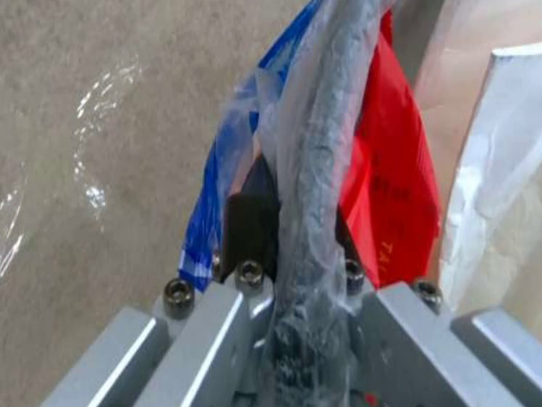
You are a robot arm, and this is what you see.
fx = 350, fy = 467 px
How far from the camera would you say the point at (179, 156) is (cm)? -> 48.2cm.
Is it the point at (145, 229) or the point at (386, 72) that's closer to the camera? -> The point at (386, 72).
Find the distance between the point at (125, 72) and the camera. Measure in cm. -> 48.4cm.
From where this photo was taken, how far away is the point at (10, 248) (cm)? -> 36.7cm.
Tell me the distance from the camera to the point at (120, 84). Measure in cm. -> 47.5cm.
Compute the norm of the vector from the point at (120, 84) to the point at (386, 72). Measure in cm. -> 45.4cm.
